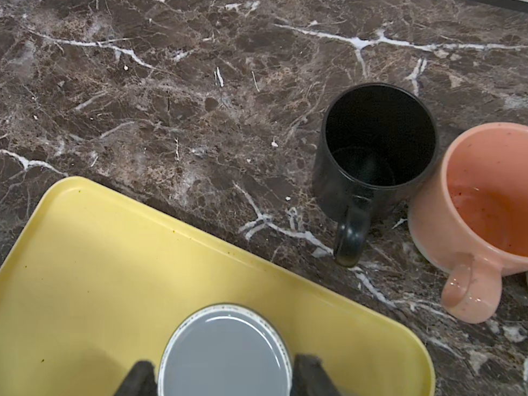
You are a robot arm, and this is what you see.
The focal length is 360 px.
If the image is covered over from the bottom upward, is the orange mug seen at (503, 212) hidden before the black mug seen at (377, 138)? yes
Is the list [the orange mug seen at (503, 212), the black mug seen at (377, 138)] already sorted by image x from largest to smallest, with x growing rightward? yes
Suppose the picture is rotated 360 degrees. Which side of the gripper would the orange mug seen at (503, 212) then be on, left or right? right
